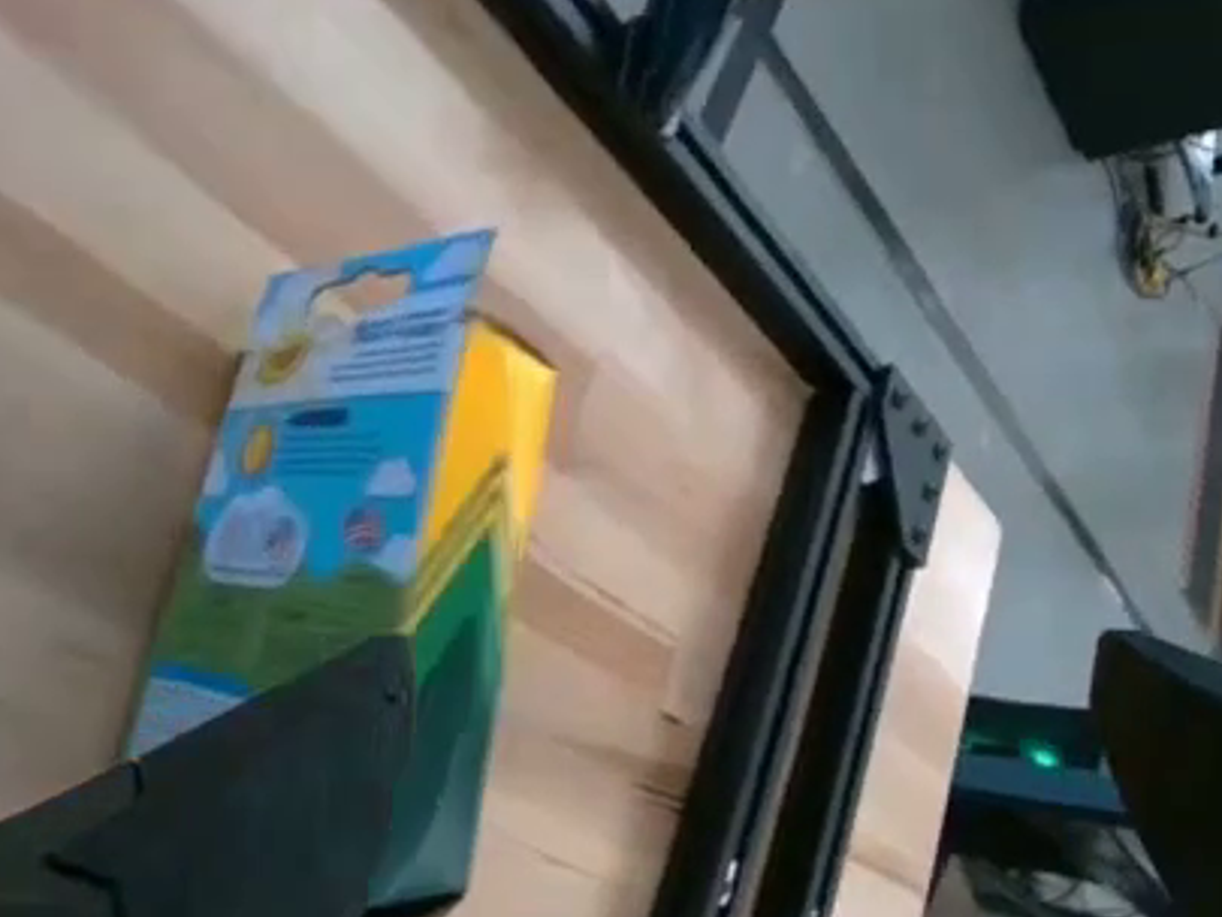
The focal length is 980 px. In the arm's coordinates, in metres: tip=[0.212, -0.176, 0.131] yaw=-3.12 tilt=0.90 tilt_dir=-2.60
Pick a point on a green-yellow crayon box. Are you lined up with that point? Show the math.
Green-yellow crayon box: pixel (339, 535)
Spot straight below the gripper: (428, 637)
Error right in the picture ≈ -0.006 m
Error up in the picture ≈ 0.016 m
Picture right, in the arm's axes = (cos(yaw), sin(yaw)) = (cos(-3.12), sin(-3.12)) = (-1.000, -0.022)
Picture up, in the arm's axes = (-sin(yaw), cos(yaw)) = (0.022, -1.000)
Move = error right × picture right + error up × picture up = -0.006 × (-1.000, -0.022) + 0.016 × (0.022, -1.000) = (0.006, -0.016) m
Target = tip + move = (0.212, -0.176) + (0.006, -0.016) = (0.218, -0.192) m
Distance to move = √(0.006² + (-0.016)²) = 0.017 m
Lined up (within 0.02 m)? 0.017 < 0.02, so yes
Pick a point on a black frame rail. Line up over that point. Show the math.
Black frame rail: pixel (749, 716)
Spot straight below the gripper: (428, 637)
Error right in the picture ≈ 0.169 m
Error up in the picture ≈ -0.042 m
Picture right, in the arm's axes = (cos(yaw), sin(yaw)) = (cos(-3.12), sin(-3.12)) = (-1.000, -0.022)
Picture up, in the arm's axes = (-sin(yaw), cos(yaw)) = (0.022, -1.000)
Move = error right × picture right + error up × picture up = 0.169 × (-1.000, -0.022) + (-0.042) × (0.022, -1.000) = (-0.170, 0.038) m
Target = tip + move = (0.212, -0.176) + (-0.170, 0.038) = (0.042, -0.138) m
Distance to move = √((-0.170)² + 0.038²) = 0.174 m
Lined up to begin with (within 0.02 m)? 0.174 ≥ 0.02, so no
